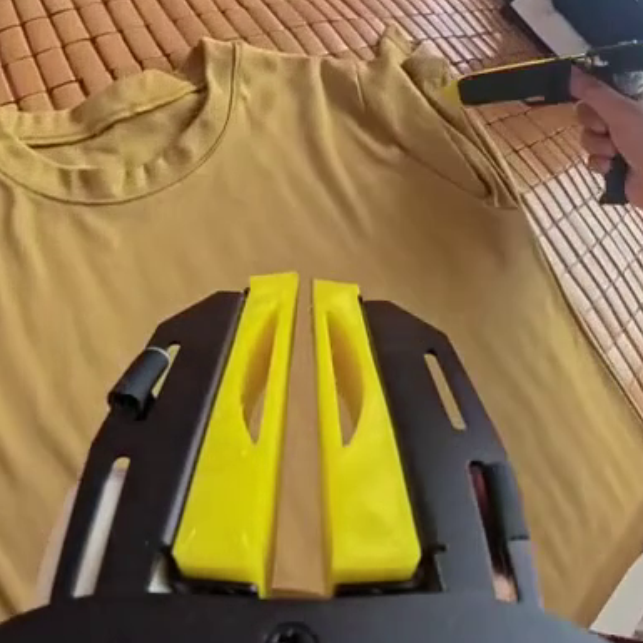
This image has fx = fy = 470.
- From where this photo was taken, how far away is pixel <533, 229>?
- about 375 mm
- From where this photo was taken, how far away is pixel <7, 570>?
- about 181 mm
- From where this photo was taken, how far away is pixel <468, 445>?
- about 81 mm
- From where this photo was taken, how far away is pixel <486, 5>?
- about 529 mm
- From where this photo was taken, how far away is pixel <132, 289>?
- about 258 mm
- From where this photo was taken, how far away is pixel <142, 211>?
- about 274 mm
